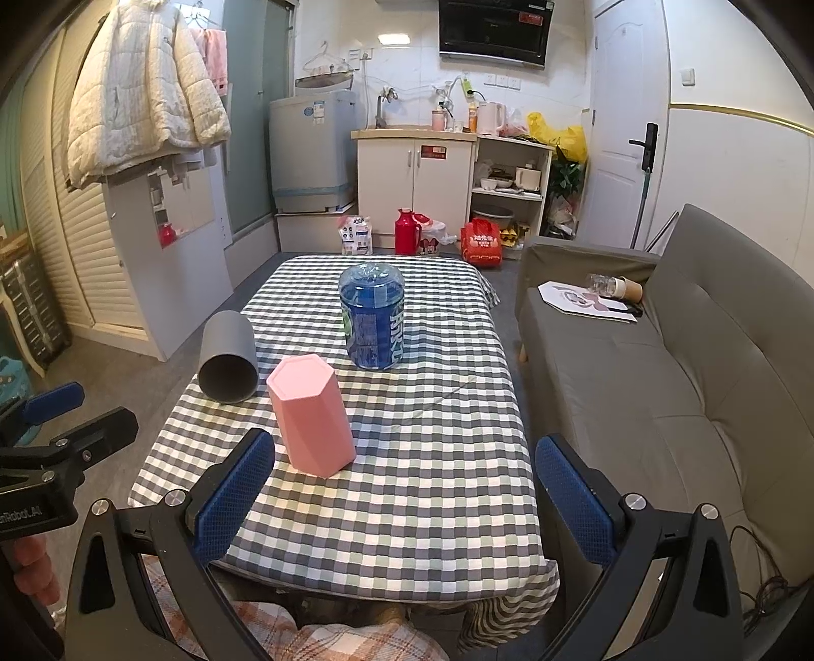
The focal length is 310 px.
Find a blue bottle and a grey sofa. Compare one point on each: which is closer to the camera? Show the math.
Blue bottle: pixel (372, 321), depth: about 32.8 cm
Grey sofa: pixel (662, 386), depth: about 62.7 cm
Depths: 32.8 < 62.7
Answer: blue bottle
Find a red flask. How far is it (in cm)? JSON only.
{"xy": [405, 232], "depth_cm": 161.4}
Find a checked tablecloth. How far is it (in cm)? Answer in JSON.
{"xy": [432, 483], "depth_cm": 25.6}
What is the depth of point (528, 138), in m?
1.598
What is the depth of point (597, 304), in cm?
91.2
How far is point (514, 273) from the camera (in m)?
1.803
